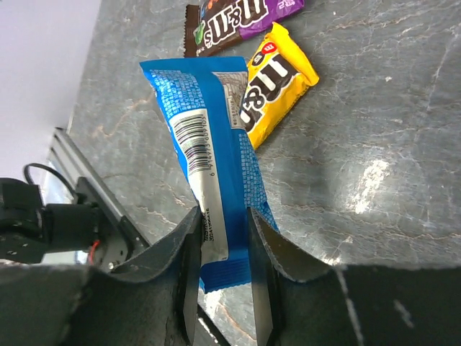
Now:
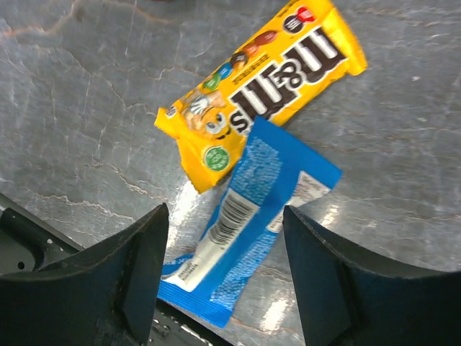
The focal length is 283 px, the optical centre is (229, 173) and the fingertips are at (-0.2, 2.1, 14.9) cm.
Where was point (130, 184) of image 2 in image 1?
[177, 198]
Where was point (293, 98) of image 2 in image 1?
[260, 117]
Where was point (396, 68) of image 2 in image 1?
[367, 73]
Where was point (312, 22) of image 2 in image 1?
[272, 52]
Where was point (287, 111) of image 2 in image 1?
[259, 129]
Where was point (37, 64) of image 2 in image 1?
[141, 122]
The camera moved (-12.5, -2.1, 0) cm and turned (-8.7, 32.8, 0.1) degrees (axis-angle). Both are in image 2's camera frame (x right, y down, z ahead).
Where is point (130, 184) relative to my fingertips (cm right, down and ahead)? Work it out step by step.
Same point in image 1: (177, 198)
Lens distortion: small
Corrected for the turn = (177, 198) rotated by (8.7, -32.8, -0.1) degrees = (-37, 155)
Shift in x = -37 − 130 = -167 px
Pixels from centre = -37 − 229 = -266 px
Depth = (focal length × move right − pixels from centre × move ahead) / shift = (283 × (-12.5) − (-266) × 0) / (-167) = (-3537.5 − 0) / (-167) = -3537.5 / (-167) = 21.2 cm
Right of the camera = (x − centre x) × depth / focal length = (130 − 229) × 21.2 / 283 = -7.4 cm
Down from the camera = (y − centre y) × depth / focal length = (184 − 173) × 21.2 / 283 = 0.8 cm
Offset = (right, down, depth) − fingertips = (-7.4, 0.8, 21.2) − (-0.2, 2.1, 14.9) = (-7.2, -1.3, 6.3) cm
Would closing now pinch that exact spot? no
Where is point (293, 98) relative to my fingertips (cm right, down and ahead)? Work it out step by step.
Same point in image 1: (260, 117)
Lens distortion: small
Corrected for the turn = (260, 117) rotated by (8.7, -32.8, -0.1) degrees = (84, 60)
Shift in x = 84 − 293 = -209 px
Pixels from centre = 84 − 229 = -145 px
Depth = (focal length × move right − pixels from centre × move ahead) / shift = (283 × (-12.5) − (-145) × 0) / (-209) = (-3537.5 − 0) / (-209) = -3537.5 / (-209) = 16.9 cm
Right of the camera = (x − centre x) × depth / focal length = (293 − 229) × 16.9 / 283 = 3.8 cm
Down from the camera = (y − centre y) × depth / focal length = (98 − 173) × 16.9 / 283 = -4.5 cm
Offset = (right, down, depth) − fingertips = (3.8, -4.5, 16.9) − (-0.2, 2.1, 14.9) = (4.0, -6.6, 2.0) cm
Would closing now pinch that exact spot? no
